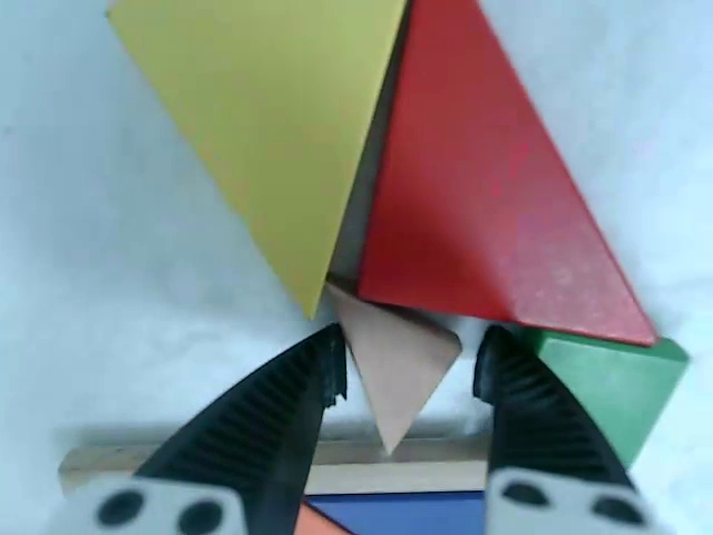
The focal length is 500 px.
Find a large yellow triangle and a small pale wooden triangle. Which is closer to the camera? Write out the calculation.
Large yellow triangle: pixel (262, 124), depth ≈ 9.3 cm
Small pale wooden triangle: pixel (392, 357), depth ≈ 11.7 cm
Compare the depths: 9.3 < 11.7
Answer: large yellow triangle
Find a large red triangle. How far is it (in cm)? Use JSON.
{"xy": [479, 190], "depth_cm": 10.2}
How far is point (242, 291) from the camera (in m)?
0.114
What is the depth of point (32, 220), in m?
0.107
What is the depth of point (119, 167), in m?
0.103
